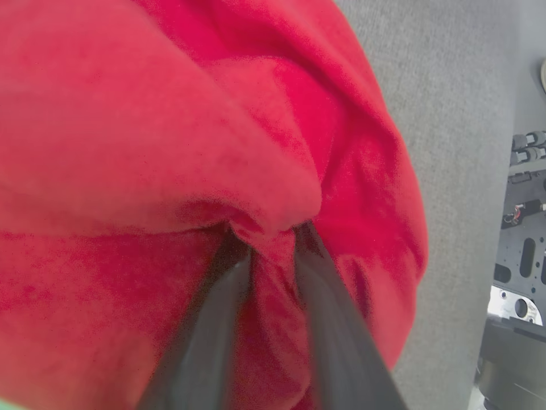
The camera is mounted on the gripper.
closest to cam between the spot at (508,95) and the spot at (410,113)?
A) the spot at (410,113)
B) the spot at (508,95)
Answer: A
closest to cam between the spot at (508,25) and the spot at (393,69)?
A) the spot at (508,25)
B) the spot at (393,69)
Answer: B
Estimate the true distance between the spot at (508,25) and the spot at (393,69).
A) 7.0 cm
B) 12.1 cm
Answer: B
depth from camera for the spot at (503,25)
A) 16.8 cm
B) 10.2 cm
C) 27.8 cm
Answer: A
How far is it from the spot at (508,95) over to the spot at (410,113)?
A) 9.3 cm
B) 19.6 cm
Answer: A
